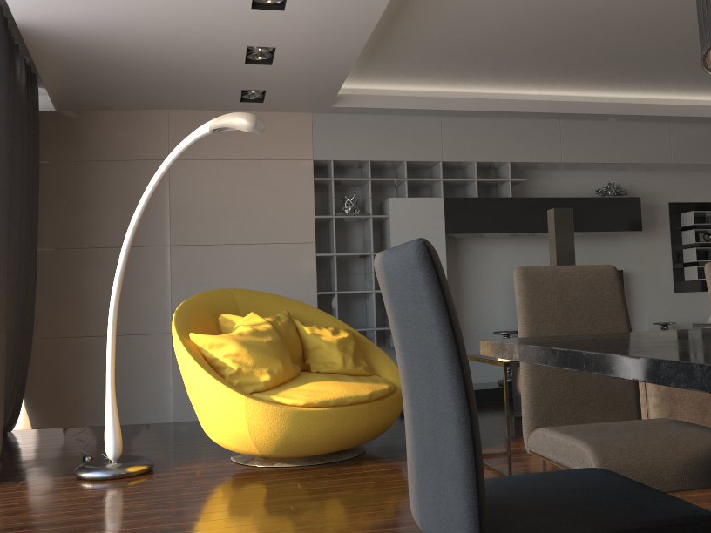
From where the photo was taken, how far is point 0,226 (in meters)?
4.52

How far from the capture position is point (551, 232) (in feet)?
11.3

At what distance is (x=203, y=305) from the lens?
15.5 ft

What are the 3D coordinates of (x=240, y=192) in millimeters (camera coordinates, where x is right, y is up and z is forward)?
(-932, 604, 6344)

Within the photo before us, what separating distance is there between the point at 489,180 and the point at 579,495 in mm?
5510

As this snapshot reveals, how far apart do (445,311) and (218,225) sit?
5263 millimetres

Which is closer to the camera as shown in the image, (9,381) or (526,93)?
(9,381)

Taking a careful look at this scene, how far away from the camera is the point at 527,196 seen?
7.20 metres

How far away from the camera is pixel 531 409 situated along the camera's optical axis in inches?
91.6

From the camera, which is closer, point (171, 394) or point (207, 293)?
point (207, 293)

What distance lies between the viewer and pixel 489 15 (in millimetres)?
4838

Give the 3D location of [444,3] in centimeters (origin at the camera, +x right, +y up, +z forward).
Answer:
(55, 161, 463)

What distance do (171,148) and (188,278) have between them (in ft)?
3.46

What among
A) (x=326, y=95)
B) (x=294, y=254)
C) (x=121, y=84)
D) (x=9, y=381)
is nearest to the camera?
(x=9, y=381)

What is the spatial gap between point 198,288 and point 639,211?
13.2 feet

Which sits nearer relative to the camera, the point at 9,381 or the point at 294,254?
the point at 9,381

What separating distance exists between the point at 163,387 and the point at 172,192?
1541mm

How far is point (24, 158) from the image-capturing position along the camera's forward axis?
544 centimetres

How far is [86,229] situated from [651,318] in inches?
205

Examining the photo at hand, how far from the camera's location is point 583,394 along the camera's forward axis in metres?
2.35

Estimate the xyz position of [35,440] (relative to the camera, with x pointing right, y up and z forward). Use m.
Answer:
(-2.25, -1.22, 5.60)

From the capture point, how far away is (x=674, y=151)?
708 centimetres

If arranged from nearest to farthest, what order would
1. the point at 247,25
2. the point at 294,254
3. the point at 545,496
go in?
1. the point at 545,496
2. the point at 247,25
3. the point at 294,254
